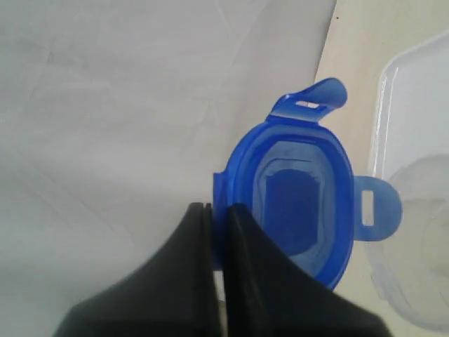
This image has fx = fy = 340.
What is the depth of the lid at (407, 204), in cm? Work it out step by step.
Real span: about 30.9 cm
Edge pixels: (407, 52), (407, 319)
Span in the image = 319 - 52 = 267 px
Depth = focal length * real span / span in the image = 340 * 30.9 / 267 = 39.3 cm
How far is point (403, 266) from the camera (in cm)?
36.2
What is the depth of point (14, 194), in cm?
49.7
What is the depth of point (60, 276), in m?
0.520
